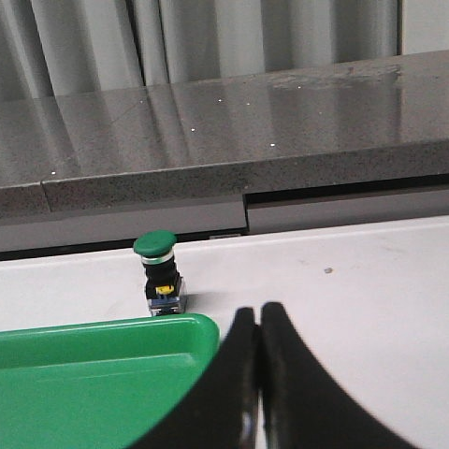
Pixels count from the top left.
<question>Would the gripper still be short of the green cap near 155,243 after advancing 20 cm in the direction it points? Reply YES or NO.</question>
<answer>YES</answer>
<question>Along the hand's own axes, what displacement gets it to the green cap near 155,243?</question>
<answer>9.3 cm left / 9.6 cm down / 27.2 cm forward</answer>
